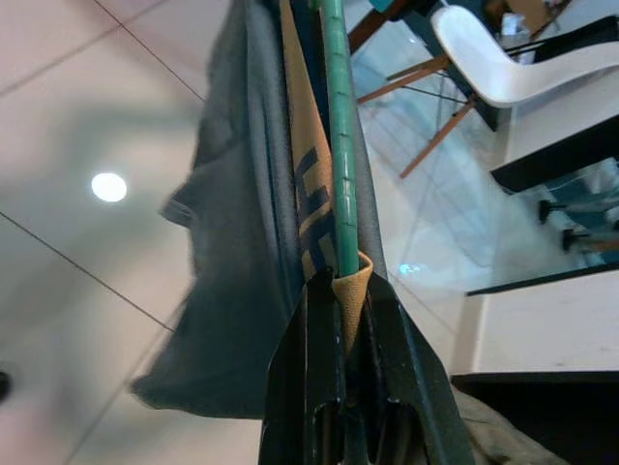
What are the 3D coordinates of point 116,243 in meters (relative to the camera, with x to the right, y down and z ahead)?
(-0.434, 0.032, 0.876)

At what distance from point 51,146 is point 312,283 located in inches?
38.58

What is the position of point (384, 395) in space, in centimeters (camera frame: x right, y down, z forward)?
(1.2, 2.8, 6.5)

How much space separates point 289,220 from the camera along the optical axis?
114mm

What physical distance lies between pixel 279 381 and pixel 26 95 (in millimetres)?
1047

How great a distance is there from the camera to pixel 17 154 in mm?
822

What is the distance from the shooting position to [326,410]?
6.3 cm

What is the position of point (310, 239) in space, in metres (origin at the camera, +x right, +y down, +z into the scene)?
(0.000, 0.003, 0.102)

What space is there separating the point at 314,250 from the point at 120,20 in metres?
1.182

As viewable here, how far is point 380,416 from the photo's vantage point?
0.066 meters

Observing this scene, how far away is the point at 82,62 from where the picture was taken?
3.066 ft

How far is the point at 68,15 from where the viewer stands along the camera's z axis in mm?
946

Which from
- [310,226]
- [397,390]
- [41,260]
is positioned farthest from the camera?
[41,260]

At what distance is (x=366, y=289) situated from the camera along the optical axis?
8.1 cm

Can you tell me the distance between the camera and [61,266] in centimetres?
81.3

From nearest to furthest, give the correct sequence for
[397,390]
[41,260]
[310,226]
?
1. [397,390]
2. [310,226]
3. [41,260]

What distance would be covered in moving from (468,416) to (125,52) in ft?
4.166

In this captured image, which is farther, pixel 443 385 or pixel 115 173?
pixel 115 173

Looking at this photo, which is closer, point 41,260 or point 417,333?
point 417,333

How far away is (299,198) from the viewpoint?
0.111 meters

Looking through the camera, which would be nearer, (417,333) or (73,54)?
(417,333)

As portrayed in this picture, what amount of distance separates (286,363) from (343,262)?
24 mm

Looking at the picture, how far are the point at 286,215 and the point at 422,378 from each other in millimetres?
61
